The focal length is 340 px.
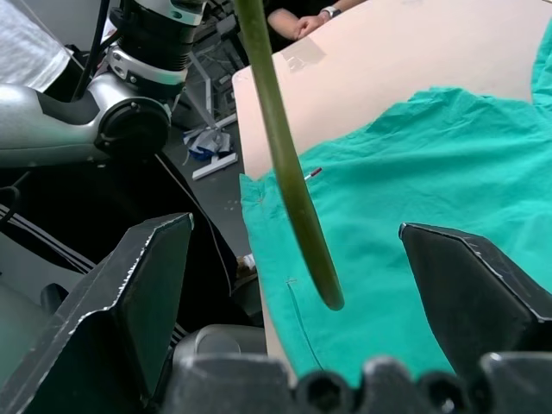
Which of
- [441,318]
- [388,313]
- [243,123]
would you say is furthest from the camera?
[243,123]

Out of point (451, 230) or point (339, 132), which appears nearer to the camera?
point (451, 230)

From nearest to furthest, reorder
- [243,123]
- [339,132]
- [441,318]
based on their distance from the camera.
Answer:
[441,318] < [339,132] < [243,123]

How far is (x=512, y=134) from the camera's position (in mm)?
269

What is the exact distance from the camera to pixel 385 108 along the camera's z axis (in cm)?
38.6

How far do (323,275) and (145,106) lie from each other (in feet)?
0.846

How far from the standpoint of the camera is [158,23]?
25.8 centimetres

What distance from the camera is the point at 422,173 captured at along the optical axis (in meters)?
0.295

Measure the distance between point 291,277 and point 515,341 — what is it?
22.8 centimetres

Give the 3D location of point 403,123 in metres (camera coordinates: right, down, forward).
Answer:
(0.130, -0.083, 0.343)

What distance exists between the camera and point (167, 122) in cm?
30.7

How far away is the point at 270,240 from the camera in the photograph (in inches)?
12.56

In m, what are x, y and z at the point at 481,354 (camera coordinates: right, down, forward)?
(0.041, 0.029, 0.067)

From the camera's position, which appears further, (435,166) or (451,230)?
(435,166)

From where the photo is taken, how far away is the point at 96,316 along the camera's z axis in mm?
55

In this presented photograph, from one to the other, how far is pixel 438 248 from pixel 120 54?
11.08 inches

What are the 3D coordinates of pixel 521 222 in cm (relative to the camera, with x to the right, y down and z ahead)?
(16.4, 1.1, 22.5)

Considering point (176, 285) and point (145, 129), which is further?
point (145, 129)

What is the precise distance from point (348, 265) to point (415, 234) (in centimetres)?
18.5

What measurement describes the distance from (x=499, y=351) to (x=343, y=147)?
1.032 feet

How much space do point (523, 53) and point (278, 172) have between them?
0.391 metres

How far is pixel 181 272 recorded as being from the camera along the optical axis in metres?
0.092

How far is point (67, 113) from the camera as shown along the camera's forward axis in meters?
0.285
